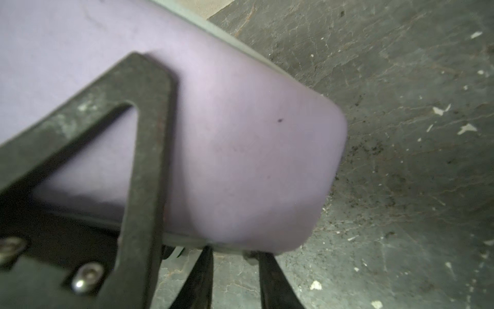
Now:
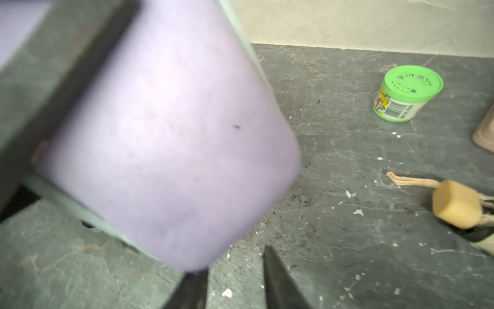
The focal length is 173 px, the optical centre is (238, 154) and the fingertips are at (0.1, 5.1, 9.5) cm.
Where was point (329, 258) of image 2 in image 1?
[441, 209]
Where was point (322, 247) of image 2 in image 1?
[422, 198]
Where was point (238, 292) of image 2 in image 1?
[329, 282]
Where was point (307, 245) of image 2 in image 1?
[398, 202]
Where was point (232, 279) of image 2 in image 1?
[315, 269]
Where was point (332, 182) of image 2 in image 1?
[404, 107]
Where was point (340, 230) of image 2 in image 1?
[443, 165]
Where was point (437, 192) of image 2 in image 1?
out of view
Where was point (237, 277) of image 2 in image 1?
[320, 266]
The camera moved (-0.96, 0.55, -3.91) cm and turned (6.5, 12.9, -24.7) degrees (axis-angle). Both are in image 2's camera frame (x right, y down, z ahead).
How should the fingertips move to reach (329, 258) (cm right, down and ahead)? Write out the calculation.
In image 1: (441, 209)
Lens distortion: small, but non-square pixels can throw off triangulation
Depth ≈ 21.3 cm
Right of the camera ≈ 11.4 cm
Down from the camera ≈ 12.0 cm
Offset = (right, down, depth) - fingertips = (11.4, 12.0, 21.3) - (0.1, 5.1, 9.5) = (11.3, 6.9, 11.8) cm
Would the fingertips close on that exact spot? no
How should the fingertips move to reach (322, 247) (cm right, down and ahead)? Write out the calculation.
In image 1: (422, 198)
Lens distortion: small, but non-square pixels can throw off triangulation
Depth ≈ 22.0 cm
Right of the camera ≈ 10.7 cm
Down from the camera ≈ 11.0 cm
Offset = (right, down, depth) - fingertips = (10.7, 11.0, 22.0) - (0.1, 5.1, 9.5) = (10.6, 5.9, 12.5) cm
Would the fingertips close on that exact spot? no
